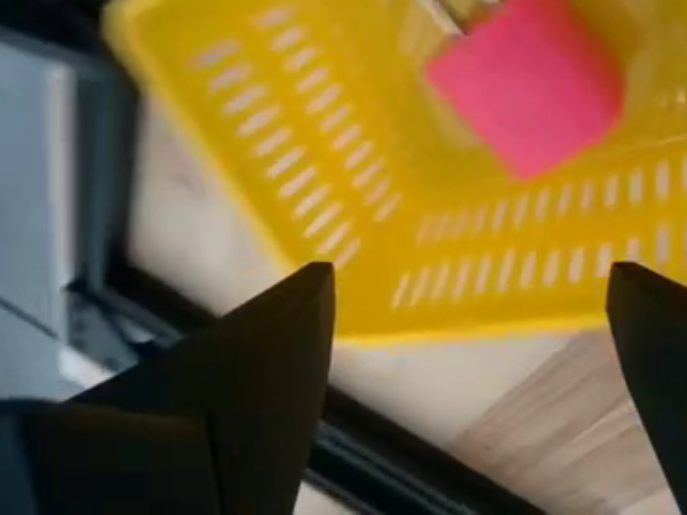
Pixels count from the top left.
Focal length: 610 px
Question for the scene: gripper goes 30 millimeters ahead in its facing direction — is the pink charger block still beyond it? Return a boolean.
true
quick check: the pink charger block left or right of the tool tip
right
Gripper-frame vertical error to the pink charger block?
29 millimeters up
